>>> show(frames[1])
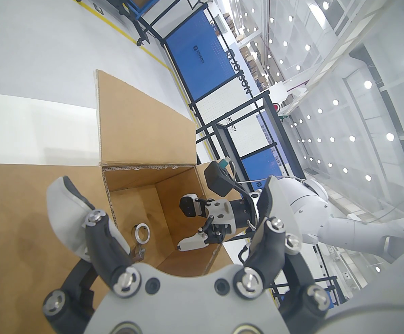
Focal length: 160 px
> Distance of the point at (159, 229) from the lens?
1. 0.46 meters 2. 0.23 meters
1. 0.46 meters
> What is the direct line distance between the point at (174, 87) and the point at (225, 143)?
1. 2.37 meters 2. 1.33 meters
1. 2.37 meters
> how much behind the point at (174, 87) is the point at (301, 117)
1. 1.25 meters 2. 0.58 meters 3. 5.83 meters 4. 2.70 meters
4. 2.70 meters
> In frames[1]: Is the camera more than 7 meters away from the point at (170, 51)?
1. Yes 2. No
2. No
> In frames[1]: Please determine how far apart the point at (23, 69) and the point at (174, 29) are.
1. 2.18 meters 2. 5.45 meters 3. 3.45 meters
3. 3.45 meters
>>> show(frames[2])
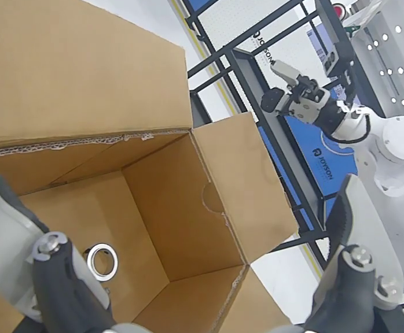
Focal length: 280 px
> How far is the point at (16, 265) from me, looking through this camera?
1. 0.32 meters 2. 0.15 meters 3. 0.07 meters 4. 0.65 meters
3. 0.07 meters
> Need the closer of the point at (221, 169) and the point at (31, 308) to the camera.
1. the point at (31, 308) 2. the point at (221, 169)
1. the point at (31, 308)
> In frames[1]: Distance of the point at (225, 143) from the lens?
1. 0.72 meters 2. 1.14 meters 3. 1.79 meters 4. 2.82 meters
2. 1.14 meters
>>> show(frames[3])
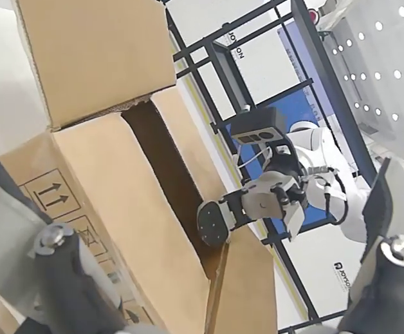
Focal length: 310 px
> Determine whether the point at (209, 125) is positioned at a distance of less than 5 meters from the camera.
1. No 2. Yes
2. Yes
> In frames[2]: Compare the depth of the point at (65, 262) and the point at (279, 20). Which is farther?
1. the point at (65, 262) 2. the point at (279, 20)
2. the point at (279, 20)
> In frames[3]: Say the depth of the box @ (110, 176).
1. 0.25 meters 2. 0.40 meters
1. 0.25 meters
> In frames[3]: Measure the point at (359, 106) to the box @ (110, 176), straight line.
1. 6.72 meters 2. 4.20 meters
1. 6.72 meters
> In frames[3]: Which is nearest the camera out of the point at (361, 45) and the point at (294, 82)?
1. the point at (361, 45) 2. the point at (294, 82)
2. the point at (294, 82)
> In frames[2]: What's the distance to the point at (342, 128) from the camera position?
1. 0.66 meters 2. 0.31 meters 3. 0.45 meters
3. 0.45 meters
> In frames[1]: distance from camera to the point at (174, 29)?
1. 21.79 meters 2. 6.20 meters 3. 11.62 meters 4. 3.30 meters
4. 3.30 meters
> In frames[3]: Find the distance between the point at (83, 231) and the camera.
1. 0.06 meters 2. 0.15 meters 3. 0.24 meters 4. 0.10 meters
3. 0.24 meters
